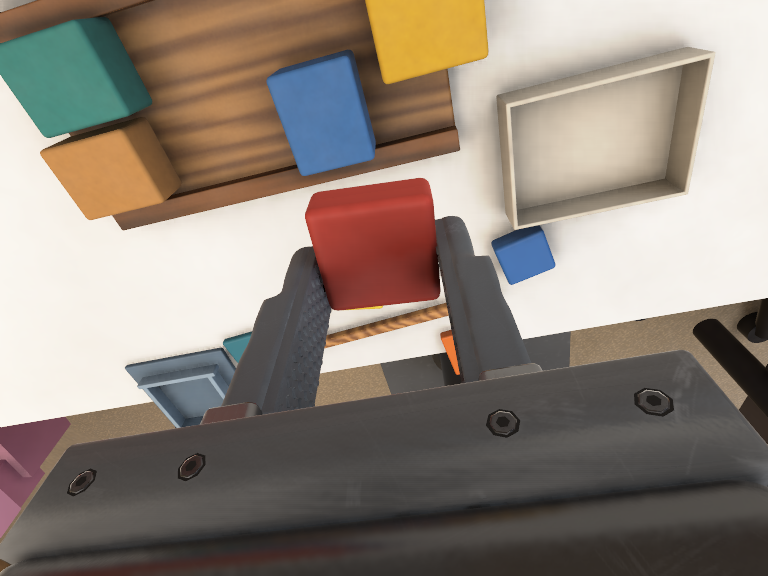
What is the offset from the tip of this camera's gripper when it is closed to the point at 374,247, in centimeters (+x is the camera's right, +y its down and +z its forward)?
(-0.2, -0.1, -2.3)

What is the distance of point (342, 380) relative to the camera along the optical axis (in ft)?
4.971

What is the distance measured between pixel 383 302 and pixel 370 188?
3.9cm

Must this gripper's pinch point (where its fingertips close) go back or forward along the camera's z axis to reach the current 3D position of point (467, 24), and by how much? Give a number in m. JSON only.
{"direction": "forward", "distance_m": 0.064}

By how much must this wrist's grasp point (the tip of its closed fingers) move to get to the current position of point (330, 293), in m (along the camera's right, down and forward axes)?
(-0.017, 0.014, -0.012)

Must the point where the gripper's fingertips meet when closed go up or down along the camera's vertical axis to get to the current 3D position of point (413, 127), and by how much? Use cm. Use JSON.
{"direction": "up", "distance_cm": 9.7}

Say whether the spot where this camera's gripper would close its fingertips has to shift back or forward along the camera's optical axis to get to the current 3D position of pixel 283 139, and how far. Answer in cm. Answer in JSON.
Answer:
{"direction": "forward", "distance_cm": 13.2}

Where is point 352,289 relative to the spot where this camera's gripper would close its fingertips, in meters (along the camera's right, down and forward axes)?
(-0.010, 0.013, -0.013)

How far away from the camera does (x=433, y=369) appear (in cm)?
104.4

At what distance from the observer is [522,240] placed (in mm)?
323

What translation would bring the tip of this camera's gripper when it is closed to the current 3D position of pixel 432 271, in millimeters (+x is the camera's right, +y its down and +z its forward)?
(17, 7, -17)

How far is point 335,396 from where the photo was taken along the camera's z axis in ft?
5.142

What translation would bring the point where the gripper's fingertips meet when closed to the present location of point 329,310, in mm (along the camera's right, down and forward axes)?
(-18, 20, -8)

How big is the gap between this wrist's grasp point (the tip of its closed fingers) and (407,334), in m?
0.258

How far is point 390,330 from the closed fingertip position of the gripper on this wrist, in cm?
23.9

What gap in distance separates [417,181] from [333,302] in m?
0.050

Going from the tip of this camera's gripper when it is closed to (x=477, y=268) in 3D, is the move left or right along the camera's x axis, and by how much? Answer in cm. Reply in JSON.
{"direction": "right", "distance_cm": 2.7}

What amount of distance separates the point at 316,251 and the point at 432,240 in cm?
3.7

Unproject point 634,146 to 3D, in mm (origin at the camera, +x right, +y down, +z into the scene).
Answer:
(178, -101, 295)

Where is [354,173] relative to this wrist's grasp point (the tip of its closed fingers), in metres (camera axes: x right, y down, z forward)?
(-0.020, -0.068, 0.136)
